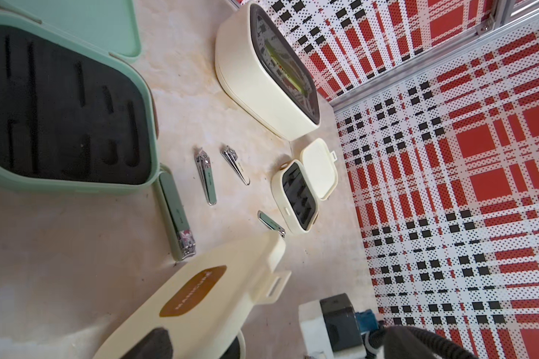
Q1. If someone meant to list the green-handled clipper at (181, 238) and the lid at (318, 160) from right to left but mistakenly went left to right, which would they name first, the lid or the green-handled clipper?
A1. The green-handled clipper.

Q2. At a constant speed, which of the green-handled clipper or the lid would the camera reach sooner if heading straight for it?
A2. The green-handled clipper.

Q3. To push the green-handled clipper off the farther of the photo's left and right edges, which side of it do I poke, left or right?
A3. Left.

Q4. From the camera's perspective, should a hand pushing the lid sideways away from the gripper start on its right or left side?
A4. Left.

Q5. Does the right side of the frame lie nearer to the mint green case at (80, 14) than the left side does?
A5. No.

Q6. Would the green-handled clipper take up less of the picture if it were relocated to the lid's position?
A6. Yes.

